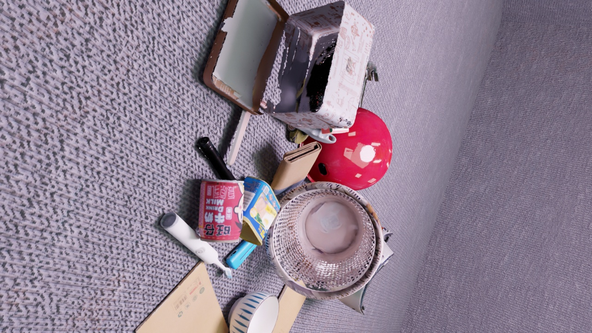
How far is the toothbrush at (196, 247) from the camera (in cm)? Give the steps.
Edges: (161, 216), (232, 274)
Actual size across the line of sight: about 14.7 cm
Size in the image = sqrt((232 - 161)^2 + (274 - 216)^2) = 92 px
Focal length: about 420 px
Distance from the camera = focal length * actual size / size in the image = 420 * 14.7 / 92 = 67.1 cm
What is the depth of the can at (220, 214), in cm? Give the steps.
Edges: (221, 180), (221, 242)
Actual size across the line of sight: about 9.6 cm
Size in the image = 242 - 180 = 62 px
Distance from the camera = focal length * actual size / size in the image = 420 * 9.6 / 62 = 65.0 cm
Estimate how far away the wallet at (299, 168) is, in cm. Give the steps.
Edges: (308, 143), (279, 194)
Actual size across the line of sight: about 11.1 cm
Size in the image = sqrt((308 - 279)^2 + (194 - 143)^2) = 59 px
Distance from the camera = focal length * actual size / size in the image = 420 * 11.1 / 59 = 79.0 cm
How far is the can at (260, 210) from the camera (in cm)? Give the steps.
Edges: (262, 180), (257, 245)
Actual size across the line of sight: about 11.7 cm
Size in the image = sqrt((262 - 257)^2 + (245 - 180)^2) = 65 px
Distance from the camera = focal length * actual size / size in the image = 420 * 11.7 / 65 = 75.6 cm
